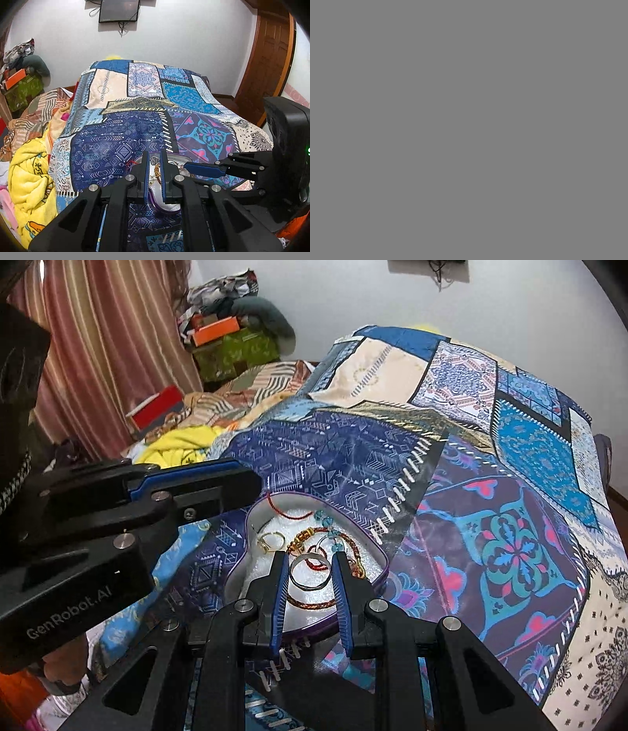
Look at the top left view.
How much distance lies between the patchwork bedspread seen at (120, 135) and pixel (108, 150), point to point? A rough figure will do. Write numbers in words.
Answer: thirty-eight millimetres
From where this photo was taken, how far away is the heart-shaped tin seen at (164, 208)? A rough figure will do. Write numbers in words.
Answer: one hundred twenty-four millimetres
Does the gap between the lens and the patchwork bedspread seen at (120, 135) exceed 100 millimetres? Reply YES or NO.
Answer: YES
